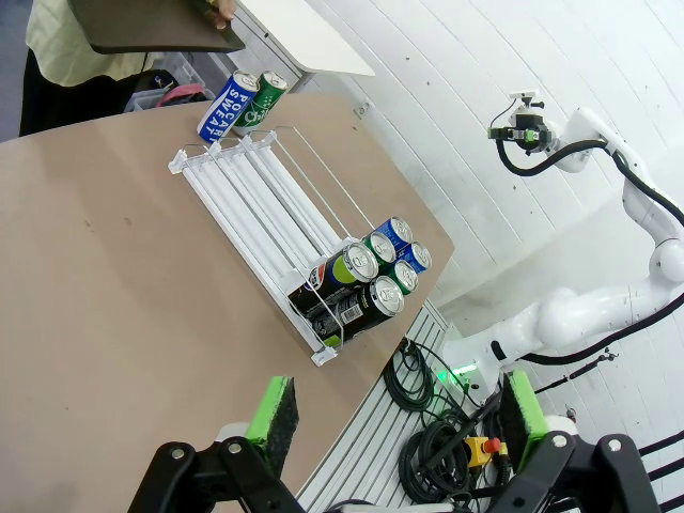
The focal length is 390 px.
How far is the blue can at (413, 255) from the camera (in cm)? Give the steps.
True size ≈ 5.0 cm
Edge pixels: (406, 245), (424, 271)
Apparent size = √((424 - 406)² + (271 - 245)²) = 32 px
Distance from the camera = focal length × true size / apparent size = 390 × 5.0 / 32 = 60.9 cm
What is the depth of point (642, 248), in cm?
153.5
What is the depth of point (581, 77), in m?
1.42
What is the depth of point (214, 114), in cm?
58.3
